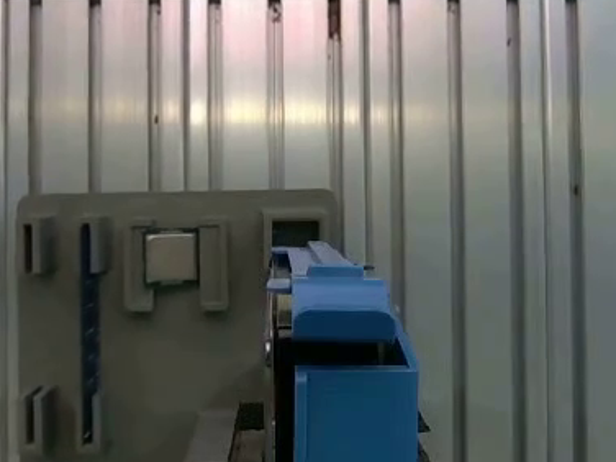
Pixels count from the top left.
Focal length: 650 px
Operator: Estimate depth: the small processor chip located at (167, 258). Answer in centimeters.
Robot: Roughly 41.1 centimeters from the viewpoint.
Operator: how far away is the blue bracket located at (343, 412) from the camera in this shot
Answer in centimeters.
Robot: About 11.3 centimeters.
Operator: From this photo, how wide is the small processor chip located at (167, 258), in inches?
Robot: Looks like 1.3 inches.
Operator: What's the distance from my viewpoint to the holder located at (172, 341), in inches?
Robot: Approximately 16.5 inches.
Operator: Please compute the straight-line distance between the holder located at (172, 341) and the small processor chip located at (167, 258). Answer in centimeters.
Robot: Approximately 5.5 centimeters.
